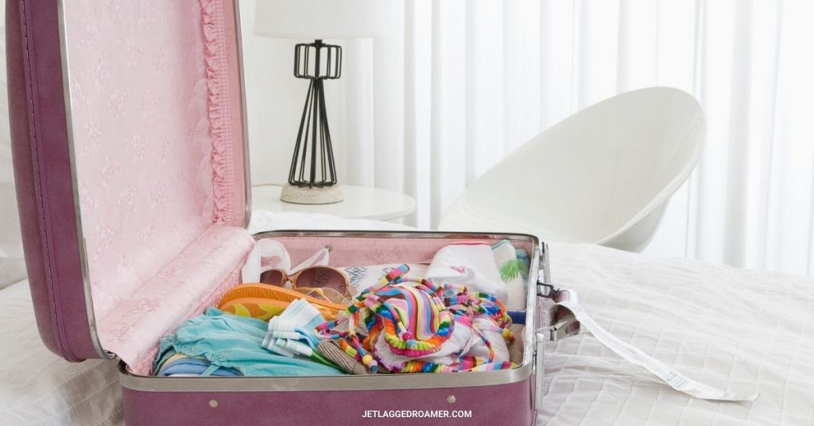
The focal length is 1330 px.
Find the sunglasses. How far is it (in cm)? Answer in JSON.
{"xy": [311, 280], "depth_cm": 202.4}
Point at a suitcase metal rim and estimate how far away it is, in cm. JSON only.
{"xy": [369, 380], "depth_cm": 143.2}
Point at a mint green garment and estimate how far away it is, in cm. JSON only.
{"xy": [234, 346], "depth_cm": 155.3}
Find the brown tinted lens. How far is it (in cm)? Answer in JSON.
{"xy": [323, 279], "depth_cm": 202.7}
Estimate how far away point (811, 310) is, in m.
2.04
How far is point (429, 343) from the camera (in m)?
1.52
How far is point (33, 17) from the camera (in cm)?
134.7
